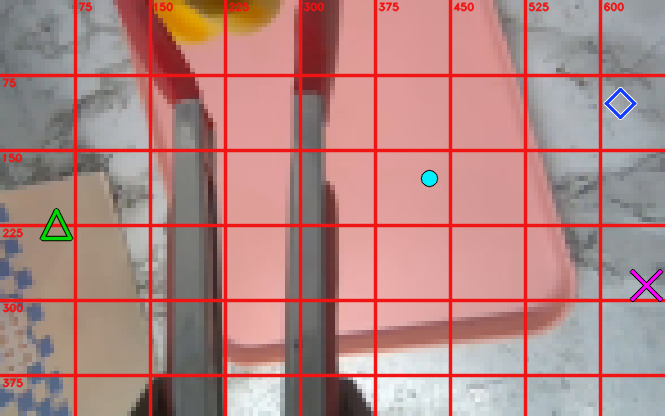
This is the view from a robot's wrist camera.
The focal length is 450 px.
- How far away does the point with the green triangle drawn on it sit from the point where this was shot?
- It's roughly 327 millimetres from the lens.
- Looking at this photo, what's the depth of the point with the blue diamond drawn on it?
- 288 millimetres.
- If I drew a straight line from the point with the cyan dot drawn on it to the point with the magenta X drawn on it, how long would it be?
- I'd say 131 millimetres.
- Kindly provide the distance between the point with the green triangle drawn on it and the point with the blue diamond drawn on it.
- My estimate is 391 millimetres.
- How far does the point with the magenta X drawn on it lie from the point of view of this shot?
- It's about 304 millimetres away.
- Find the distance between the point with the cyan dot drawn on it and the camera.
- Depth: 317 millimetres.
